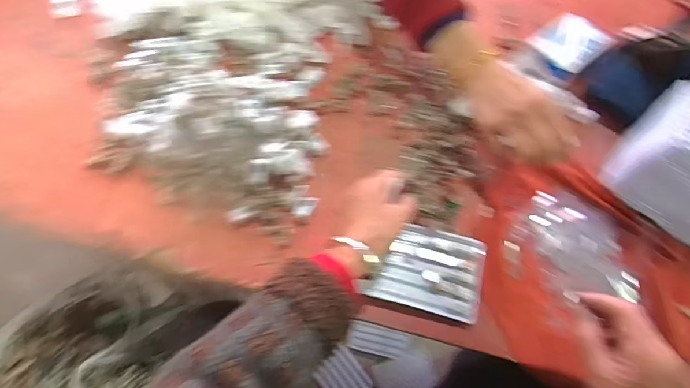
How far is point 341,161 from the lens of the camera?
530 mm

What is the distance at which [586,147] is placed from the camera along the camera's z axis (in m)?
0.566

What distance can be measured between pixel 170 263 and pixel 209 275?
4.6cm

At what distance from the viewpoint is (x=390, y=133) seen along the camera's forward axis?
1.797ft

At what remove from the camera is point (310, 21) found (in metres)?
0.627

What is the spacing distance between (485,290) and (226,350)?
29.5 cm

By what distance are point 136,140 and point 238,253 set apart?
193 mm

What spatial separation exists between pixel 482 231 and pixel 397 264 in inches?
4.40

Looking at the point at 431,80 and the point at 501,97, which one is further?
the point at 431,80

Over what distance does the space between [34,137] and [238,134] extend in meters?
0.283

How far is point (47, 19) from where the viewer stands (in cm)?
62.6

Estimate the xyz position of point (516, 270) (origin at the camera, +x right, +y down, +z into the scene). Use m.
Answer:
(0.199, 0.089, 0.481)

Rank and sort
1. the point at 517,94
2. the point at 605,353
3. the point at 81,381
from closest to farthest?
the point at 605,353 → the point at 517,94 → the point at 81,381

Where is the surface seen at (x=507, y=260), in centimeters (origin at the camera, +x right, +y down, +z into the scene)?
(19.0, 7.7, 48.6)

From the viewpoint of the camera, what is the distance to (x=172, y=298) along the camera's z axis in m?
0.753

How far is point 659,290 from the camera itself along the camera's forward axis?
0.475m

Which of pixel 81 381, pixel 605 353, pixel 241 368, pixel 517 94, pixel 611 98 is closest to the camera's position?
pixel 241 368

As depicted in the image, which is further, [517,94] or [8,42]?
[8,42]

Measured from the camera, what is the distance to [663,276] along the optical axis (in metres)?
0.480

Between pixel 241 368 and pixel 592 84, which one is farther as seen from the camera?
pixel 592 84

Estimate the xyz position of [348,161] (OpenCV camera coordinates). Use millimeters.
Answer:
(5, -41, 529)

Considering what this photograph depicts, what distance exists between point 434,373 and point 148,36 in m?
0.855

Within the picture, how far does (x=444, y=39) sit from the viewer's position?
535 millimetres
